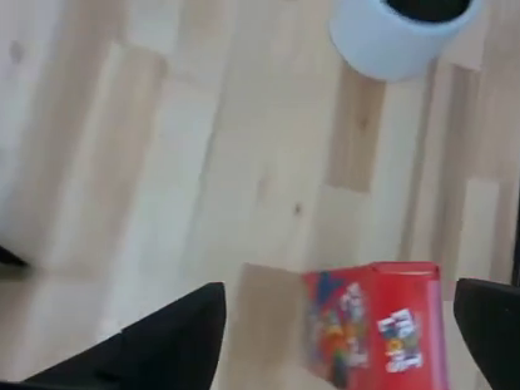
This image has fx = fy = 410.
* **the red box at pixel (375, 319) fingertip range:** 9.6 centimeters.
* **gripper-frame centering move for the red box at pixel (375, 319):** 2.5 centimeters right, 5.4 centimeters down.
